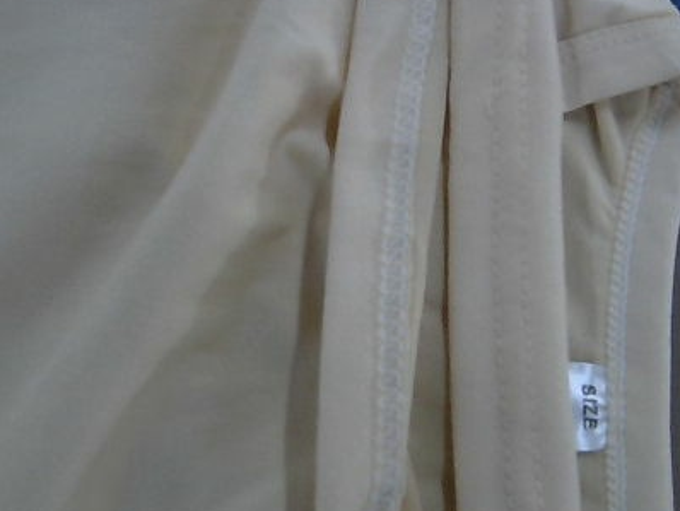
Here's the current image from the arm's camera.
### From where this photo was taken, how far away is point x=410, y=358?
Approx. 18.4 cm

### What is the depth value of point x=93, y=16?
Approx. 19.8 cm

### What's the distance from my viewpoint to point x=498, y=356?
Approx. 18.2 cm

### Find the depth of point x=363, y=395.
Approx. 17.9 cm

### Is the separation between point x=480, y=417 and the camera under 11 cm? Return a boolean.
False

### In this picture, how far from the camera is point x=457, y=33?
Approx. 20.4 cm

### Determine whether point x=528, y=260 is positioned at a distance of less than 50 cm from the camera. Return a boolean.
True

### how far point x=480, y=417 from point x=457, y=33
Approx. 9.8 cm

